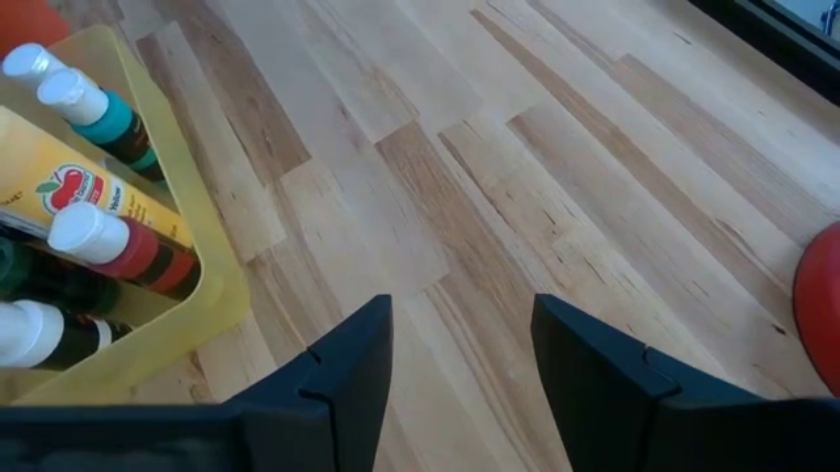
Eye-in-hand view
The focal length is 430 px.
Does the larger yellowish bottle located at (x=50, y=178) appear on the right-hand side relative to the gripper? No.
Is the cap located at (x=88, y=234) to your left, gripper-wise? Yes.
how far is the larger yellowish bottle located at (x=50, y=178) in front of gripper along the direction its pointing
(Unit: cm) 11
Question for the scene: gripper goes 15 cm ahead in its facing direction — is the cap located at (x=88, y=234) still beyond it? No.
